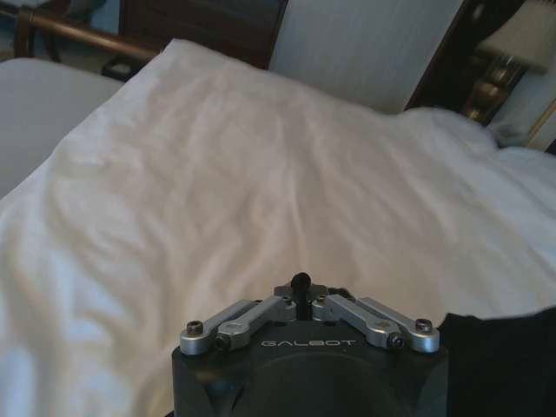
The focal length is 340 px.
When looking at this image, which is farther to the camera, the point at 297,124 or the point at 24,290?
the point at 297,124

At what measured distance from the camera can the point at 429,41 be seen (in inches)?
122.69

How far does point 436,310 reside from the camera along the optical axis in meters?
0.523

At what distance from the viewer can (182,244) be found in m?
0.445

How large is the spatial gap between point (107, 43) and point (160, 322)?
1281 millimetres

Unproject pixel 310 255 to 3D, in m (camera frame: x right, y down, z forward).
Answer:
(0.048, 0.065, 0.510)

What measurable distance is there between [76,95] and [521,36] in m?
2.259

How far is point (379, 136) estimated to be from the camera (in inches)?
45.67

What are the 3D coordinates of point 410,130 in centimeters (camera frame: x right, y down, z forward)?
(54.4, -33.5, 140.5)

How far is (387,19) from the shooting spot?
298.7cm

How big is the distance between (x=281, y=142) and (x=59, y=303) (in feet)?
1.891

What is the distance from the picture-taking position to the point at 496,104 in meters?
2.155

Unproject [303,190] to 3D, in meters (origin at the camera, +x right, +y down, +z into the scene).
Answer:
(0.049, -0.041, 0.664)

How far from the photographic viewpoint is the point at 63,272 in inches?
14.08

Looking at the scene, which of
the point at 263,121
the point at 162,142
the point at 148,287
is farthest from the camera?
the point at 263,121

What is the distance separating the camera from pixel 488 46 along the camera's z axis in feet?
6.584

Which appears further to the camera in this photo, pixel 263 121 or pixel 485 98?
pixel 485 98

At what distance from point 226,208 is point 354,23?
304.0 centimetres

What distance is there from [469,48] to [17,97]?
10.674 ft

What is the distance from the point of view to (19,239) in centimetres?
37.5

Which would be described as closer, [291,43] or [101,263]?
[101,263]

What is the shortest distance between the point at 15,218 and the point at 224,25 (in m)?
2.514

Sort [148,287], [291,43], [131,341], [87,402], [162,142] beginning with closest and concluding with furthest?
[87,402] → [131,341] → [148,287] → [162,142] → [291,43]
